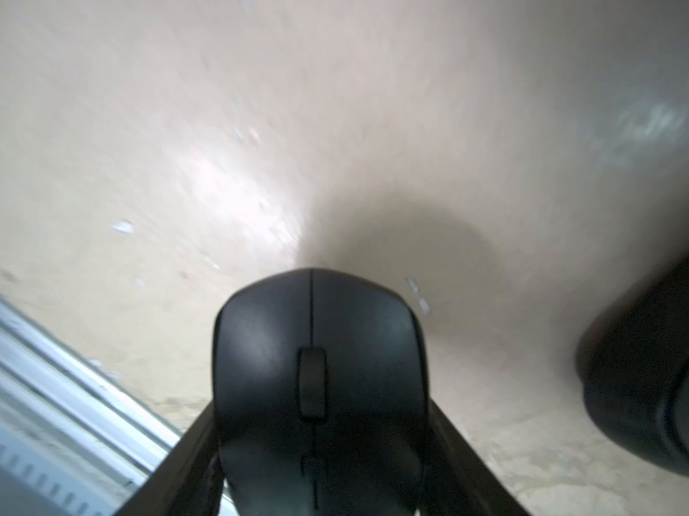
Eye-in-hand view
[request] More than 5 centimetres between the camera and the spot at pixel <144, 23>? True or false?
[reply] true
[request] depth of the spot at pixel <200, 289>
Use centimeters.
[reply] 12.8
[request] What depth does the camera see the spot at pixel <650, 167> at (centimeters)?
[reply] 9.9
[request] Which is at a greater distance from the camera, the spot at pixel <337, 422> or the spot at pixel <88, 166>?
[reply] spot at pixel <88, 166>
[request] Depth of the spot at pixel <433, 21> from the viewer (centimeters)?
[reply] 9.1
[request] I need to know: is the spot at pixel <66, 285> over 29 centimetres from the camera? True or false?
[reply] false
